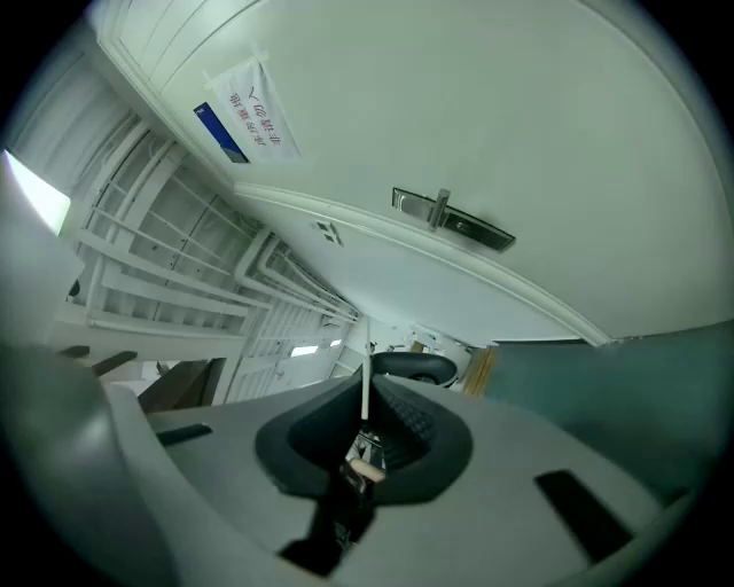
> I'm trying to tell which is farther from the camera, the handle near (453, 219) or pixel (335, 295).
Pixel (335, 295)
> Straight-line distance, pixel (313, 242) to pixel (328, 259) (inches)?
Roughly 9.8in
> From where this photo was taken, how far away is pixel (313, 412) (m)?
Roughly 0.060m
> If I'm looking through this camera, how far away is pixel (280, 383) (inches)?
Roughly 112.6in
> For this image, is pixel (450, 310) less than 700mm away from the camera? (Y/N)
N
